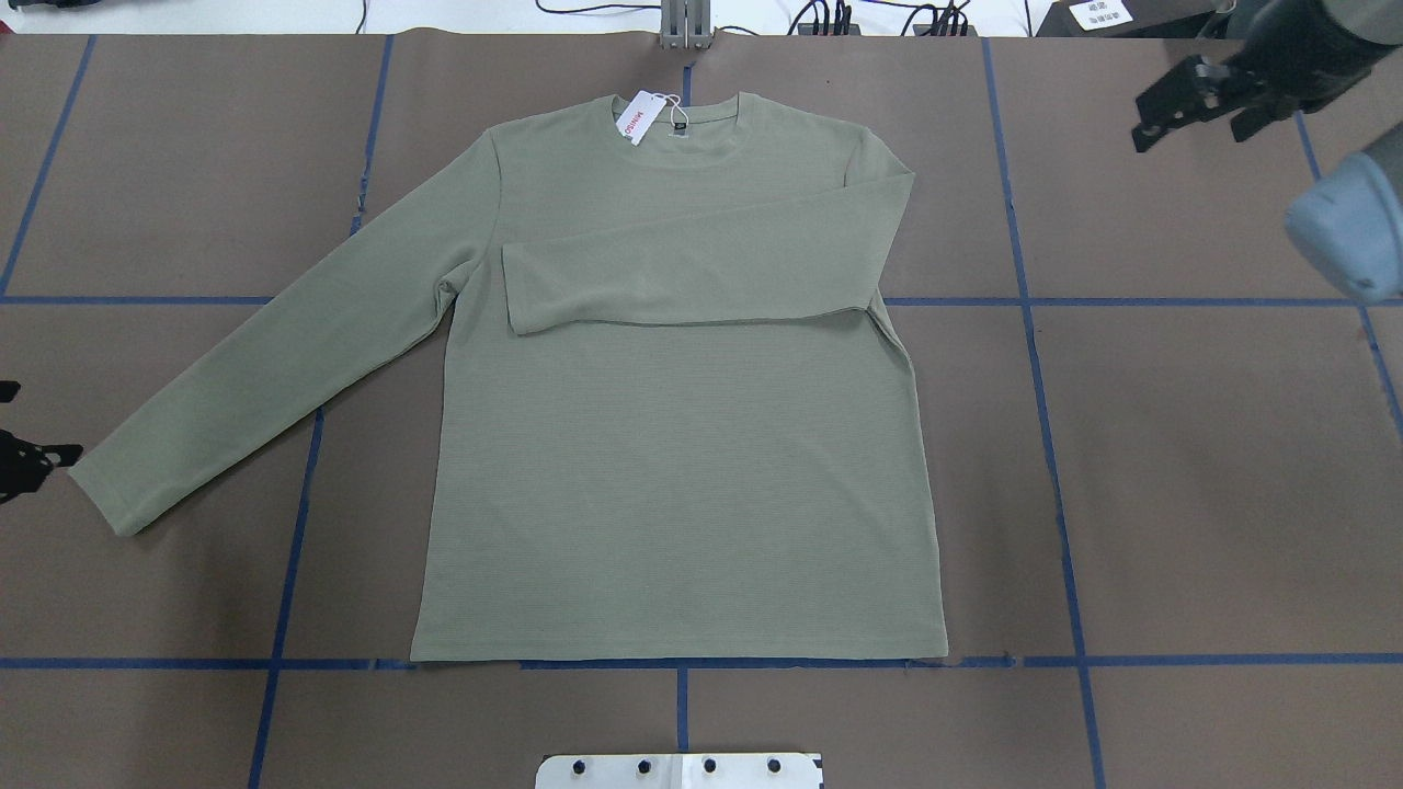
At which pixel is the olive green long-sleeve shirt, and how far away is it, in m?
(748, 316), 0.888 m
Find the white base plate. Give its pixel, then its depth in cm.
(691, 769), 70.4 cm
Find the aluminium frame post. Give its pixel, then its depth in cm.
(686, 24), 99.0 cm
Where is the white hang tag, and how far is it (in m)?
(642, 112), 0.984 m
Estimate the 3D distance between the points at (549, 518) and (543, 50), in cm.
63.4
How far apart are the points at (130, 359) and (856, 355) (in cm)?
81.9
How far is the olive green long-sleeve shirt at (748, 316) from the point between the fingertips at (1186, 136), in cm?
44.8
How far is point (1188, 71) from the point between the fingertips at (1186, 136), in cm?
11.7
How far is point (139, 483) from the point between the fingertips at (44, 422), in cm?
12.5
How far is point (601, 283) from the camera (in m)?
0.895
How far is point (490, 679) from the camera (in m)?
0.750
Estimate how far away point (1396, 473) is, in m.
0.832
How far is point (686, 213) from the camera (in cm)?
93.4
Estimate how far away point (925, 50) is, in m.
1.033
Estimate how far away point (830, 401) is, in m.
0.852
